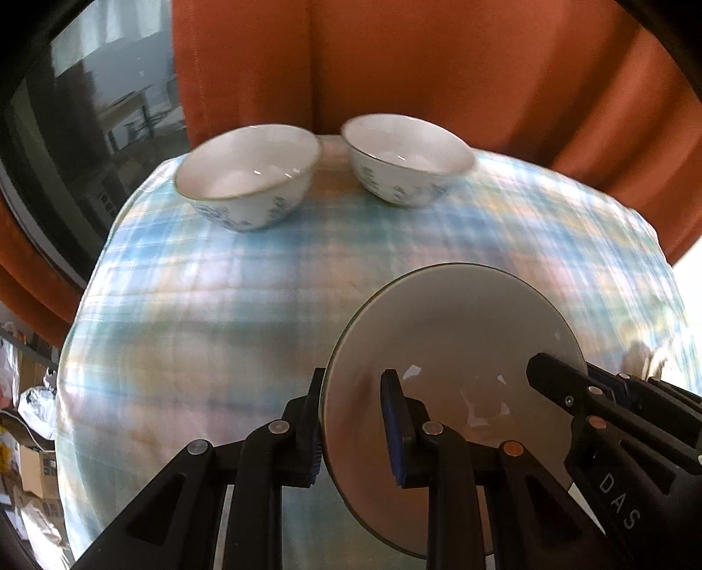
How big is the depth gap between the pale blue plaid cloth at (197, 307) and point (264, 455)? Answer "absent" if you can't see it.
Approximately 12.2 centimetres

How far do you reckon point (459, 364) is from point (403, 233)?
Approximately 14.4 centimetres

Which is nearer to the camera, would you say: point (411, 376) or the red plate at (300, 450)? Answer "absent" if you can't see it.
absent

